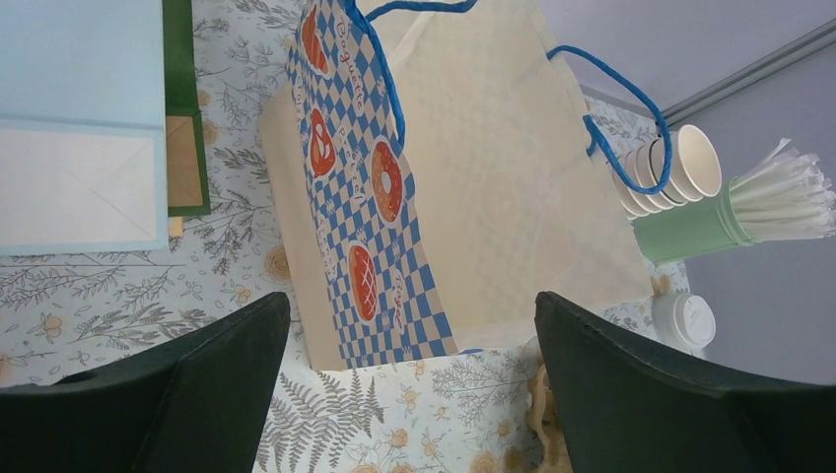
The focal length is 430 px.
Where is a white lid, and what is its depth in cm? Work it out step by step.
Pixel: (695, 324)
Edge pixels: (683, 304), (709, 342)
Size in the image = √((709 - 683)² + (342 - 304)²) = 46 px
Physical size ≈ 7.5 cm
Depth = focal length × physical size / size in the image = 430 × 7.5 / 46 = 70.1 cm
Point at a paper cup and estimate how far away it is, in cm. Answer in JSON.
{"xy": [695, 167], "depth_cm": 49.2}
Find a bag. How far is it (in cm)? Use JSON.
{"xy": [451, 214], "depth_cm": 44.6}
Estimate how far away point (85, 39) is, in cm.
36.0
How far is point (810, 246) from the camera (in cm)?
69.1
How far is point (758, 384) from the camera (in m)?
0.061
